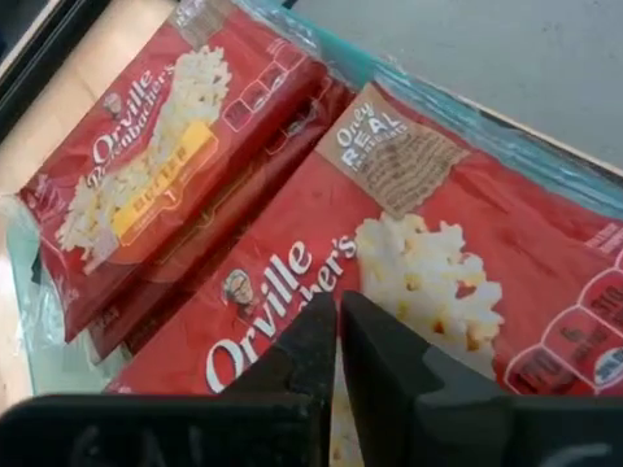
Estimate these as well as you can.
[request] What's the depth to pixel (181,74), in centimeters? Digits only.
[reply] 19.0
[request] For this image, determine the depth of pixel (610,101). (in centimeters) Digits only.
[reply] 16.4
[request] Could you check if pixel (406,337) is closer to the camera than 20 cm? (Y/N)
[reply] Y.
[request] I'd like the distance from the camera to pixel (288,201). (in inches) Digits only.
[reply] 5.2
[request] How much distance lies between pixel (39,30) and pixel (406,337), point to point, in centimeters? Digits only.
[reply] 58.0
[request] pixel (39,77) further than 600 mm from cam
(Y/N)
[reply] N.
